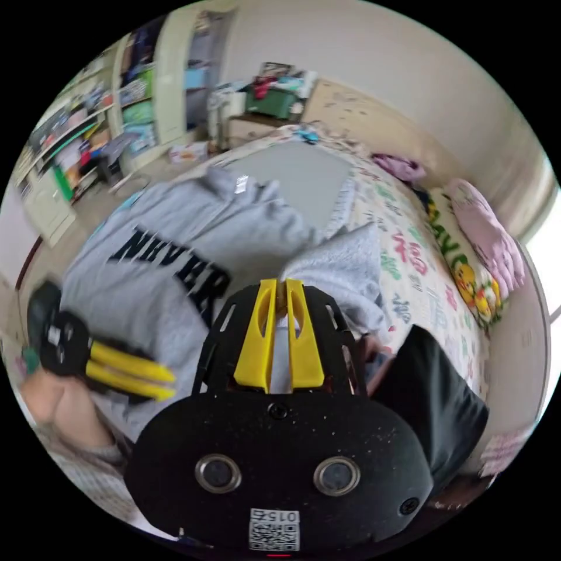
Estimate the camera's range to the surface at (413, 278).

61.3 cm, roughly.

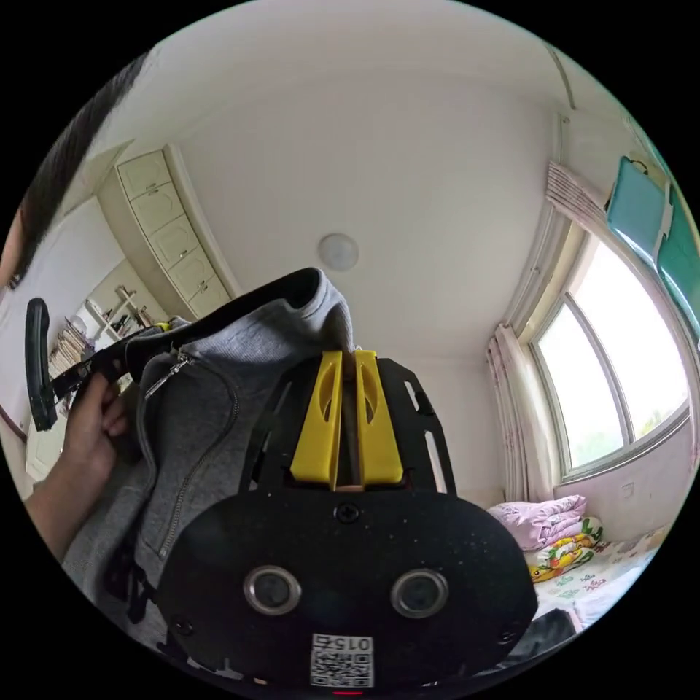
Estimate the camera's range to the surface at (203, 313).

250.4 cm, roughly.

